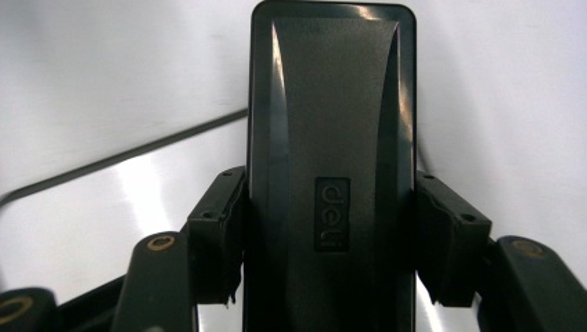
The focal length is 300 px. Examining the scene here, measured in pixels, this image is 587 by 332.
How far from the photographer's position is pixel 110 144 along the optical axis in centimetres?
11.3

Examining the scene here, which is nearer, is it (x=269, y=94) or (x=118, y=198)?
(x=269, y=94)

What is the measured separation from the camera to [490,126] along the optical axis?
12.6cm

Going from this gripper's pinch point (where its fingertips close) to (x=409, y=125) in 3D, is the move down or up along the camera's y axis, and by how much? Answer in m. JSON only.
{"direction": "up", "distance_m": 0.017}

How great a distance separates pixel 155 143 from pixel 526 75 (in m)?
0.16

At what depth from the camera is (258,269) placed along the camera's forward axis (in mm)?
77

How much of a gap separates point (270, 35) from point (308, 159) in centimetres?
3.5

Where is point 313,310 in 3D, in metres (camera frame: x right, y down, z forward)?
(0.005, 0.036, 0.075)

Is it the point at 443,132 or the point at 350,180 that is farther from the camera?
the point at 443,132

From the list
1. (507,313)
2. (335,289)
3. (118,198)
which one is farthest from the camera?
(118,198)

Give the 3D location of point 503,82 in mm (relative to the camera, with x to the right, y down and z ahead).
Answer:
(90, -36, 127)

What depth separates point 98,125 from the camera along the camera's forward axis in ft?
0.37

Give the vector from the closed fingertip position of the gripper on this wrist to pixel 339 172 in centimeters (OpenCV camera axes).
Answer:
(0.3, -0.5, -3.5)

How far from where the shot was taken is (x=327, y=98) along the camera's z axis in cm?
7.9

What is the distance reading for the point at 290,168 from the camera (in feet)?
0.26

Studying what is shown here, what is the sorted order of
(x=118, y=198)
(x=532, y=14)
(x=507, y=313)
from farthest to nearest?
(x=532, y=14), (x=118, y=198), (x=507, y=313)

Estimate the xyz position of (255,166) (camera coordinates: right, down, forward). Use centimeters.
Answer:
(-1.0, 0.0, 7.8)

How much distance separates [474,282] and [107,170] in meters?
0.12

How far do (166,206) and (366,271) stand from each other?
0.07 metres

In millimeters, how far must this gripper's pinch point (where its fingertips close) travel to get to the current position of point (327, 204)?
35

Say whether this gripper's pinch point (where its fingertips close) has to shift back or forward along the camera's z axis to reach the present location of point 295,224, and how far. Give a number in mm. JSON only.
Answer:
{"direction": "back", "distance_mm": 36}

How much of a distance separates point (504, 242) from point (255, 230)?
0.06 meters

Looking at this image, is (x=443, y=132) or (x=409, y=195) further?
(x=443, y=132)

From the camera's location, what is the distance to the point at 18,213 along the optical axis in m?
0.11

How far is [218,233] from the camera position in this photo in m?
0.06

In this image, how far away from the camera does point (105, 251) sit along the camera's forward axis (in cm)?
10.8
